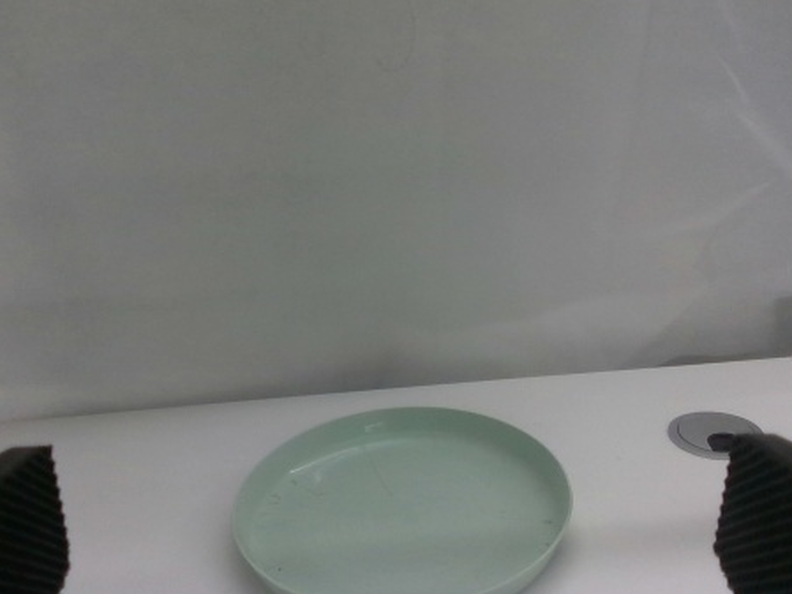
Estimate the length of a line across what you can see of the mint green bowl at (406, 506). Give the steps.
Actual size ≈ 18.5 cm
Edge pixels: (237, 504), (570, 504)
Size in the image = 570 - 237 = 333 px
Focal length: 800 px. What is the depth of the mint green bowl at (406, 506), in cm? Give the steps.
Distance from the camera = focal length · actual size / size in the image = 800 · 18.5 / 333 = 44.4 cm
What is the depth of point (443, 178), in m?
0.577
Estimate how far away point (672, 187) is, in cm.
60.1
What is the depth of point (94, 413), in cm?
61.1
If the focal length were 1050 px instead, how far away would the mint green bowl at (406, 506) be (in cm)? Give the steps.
Distance from the camera = focal length · actual size / size in the image = 1050 · 18.5 / 333 = 58.3 cm
